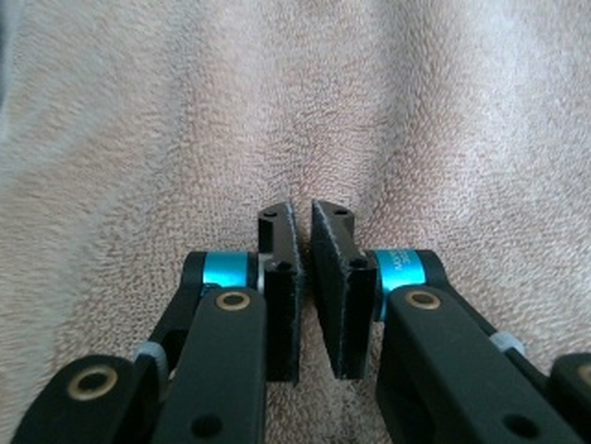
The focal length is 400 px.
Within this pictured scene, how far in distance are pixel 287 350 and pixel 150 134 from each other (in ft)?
0.335

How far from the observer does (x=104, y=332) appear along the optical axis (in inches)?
3.86

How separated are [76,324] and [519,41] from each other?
0.179 meters

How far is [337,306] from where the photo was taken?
8.3cm

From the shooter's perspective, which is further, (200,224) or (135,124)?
(135,124)

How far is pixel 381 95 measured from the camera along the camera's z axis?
0.497ft

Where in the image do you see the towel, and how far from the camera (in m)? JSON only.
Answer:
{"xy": [423, 121], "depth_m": 0.153}

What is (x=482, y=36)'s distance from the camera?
15.9 cm

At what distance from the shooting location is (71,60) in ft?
0.526

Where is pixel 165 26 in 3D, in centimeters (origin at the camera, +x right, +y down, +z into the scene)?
(-5.5, -8.3, 16.6)

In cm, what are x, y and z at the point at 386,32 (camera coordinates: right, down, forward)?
(3.6, -7.4, 16.1)

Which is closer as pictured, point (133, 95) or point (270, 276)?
point (270, 276)

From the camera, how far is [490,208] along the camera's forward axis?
14.4cm

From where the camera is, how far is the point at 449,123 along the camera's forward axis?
6.00 inches

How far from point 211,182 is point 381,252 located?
0.066 meters

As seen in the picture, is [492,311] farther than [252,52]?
No

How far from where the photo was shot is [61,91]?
0.511 feet

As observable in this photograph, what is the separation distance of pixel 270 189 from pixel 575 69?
11.9 cm
